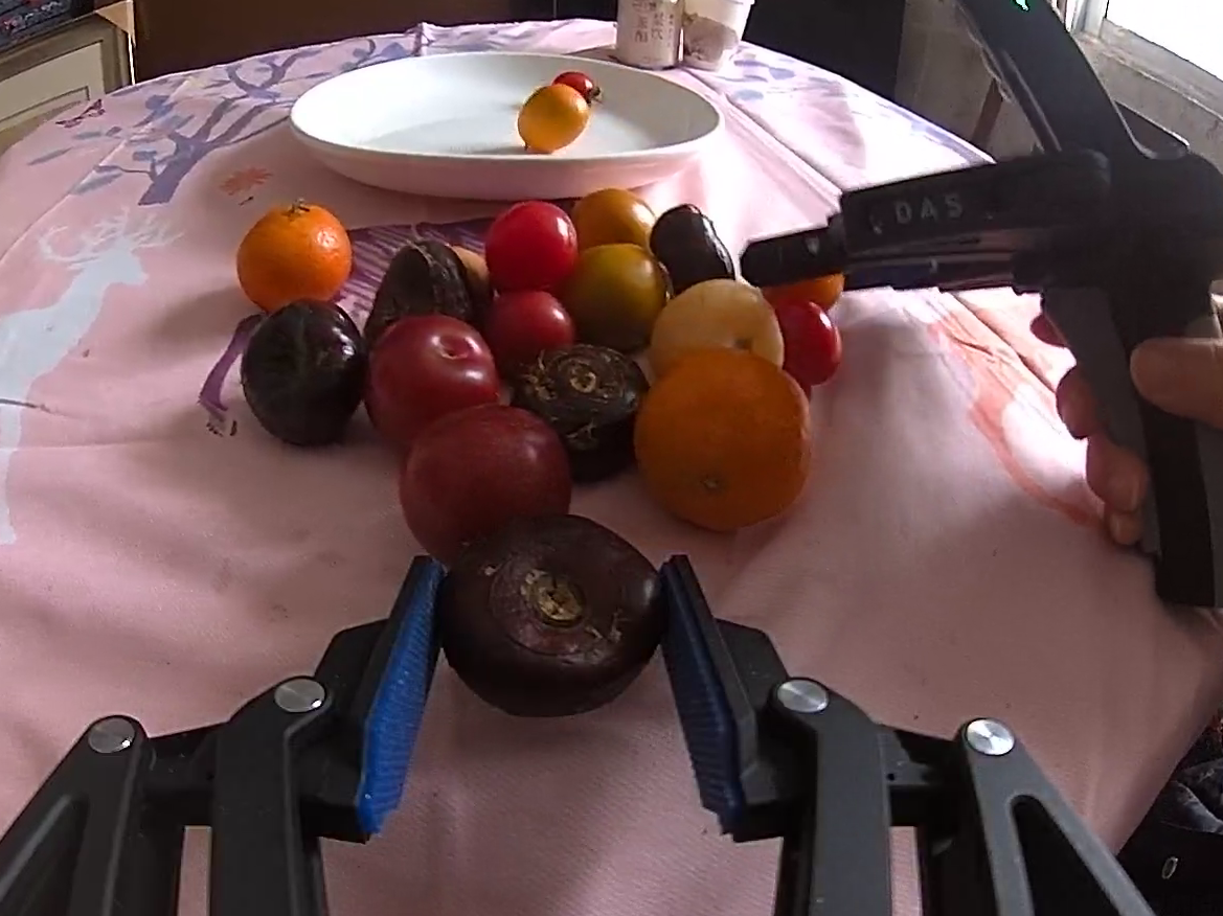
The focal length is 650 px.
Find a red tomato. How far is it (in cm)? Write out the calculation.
Location: (531, 239)
Edges: (486, 247), (577, 243)
Apparent span = sqrt((577 - 486)^2 + (247 - 243)^2) = 91 px
Actual span: about 2.9 cm
Depth = focal length * actual span / apparent span = 650 * 2.9 / 91 = 20.7 cm
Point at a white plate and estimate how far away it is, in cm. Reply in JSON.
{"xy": [427, 127], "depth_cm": 38.3}
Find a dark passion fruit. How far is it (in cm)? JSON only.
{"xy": [548, 613], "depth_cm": 10.8}
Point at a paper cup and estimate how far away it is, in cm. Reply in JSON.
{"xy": [717, 14], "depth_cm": 52.8}
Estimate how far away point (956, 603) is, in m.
0.142
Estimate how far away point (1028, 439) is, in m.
0.190
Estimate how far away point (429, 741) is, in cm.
12.1
